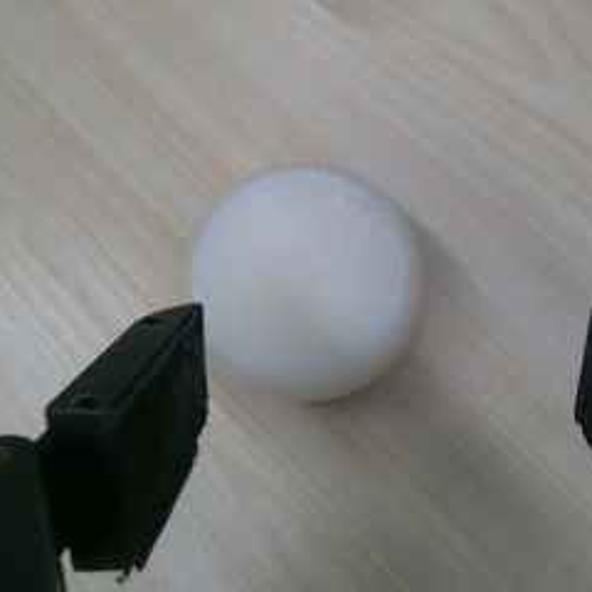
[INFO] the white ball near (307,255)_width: 6.0 centimeters
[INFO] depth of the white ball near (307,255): 14.1 centimeters
